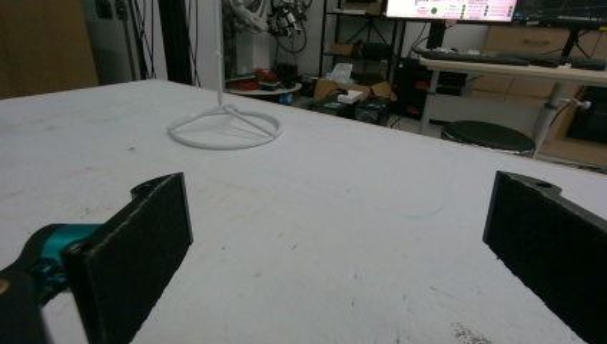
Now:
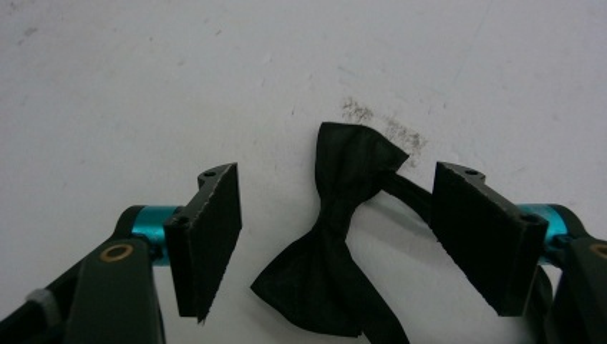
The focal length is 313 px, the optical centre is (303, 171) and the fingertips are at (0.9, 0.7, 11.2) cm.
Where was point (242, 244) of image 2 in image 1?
out of view
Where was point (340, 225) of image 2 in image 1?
out of view
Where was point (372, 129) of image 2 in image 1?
out of view
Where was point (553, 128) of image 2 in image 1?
out of view
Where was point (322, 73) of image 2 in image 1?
[415, 294]
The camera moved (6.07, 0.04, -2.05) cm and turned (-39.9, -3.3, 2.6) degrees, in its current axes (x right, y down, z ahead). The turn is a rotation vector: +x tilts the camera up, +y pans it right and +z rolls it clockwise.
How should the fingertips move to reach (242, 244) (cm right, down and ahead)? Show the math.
In image 1: out of view, so can't triangulate
Estimated depth ≈ 15.1 cm
Right of the camera = (x - centre x) · depth / focal length = (242 - 303) · 15.1 / 313 = -2.9 cm
Down from the camera = (y - centre y) · depth / focal length = (244 - 171) · 15.1 / 313 = 3.5 cm
Offset = (right, down, depth) - fingertips = (-2.9, 3.5, 15.1) - (0.9, 0.7, 11.2) = (-3.8, 2.8, 3.9) cm
Between the fingers? no
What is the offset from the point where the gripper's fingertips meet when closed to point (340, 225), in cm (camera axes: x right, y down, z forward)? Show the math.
In image 1: out of view, so can't triangulate
Estimated depth ≈ 14.7 cm
Right of the camera = (x - centre x) · depth / focal length = (340 - 303) · 14.7 / 313 = 1.7 cm
Down from the camera = (y - centre y) · depth / focal length = (225 - 171) · 14.7 / 313 = 2.5 cm
Offset = (right, down, depth) - fingertips = (1.7, 2.5, 14.7) - (0.9, 0.7, 11.2) = (0.8, 1.8, 3.5) cm
Between the fingers? no
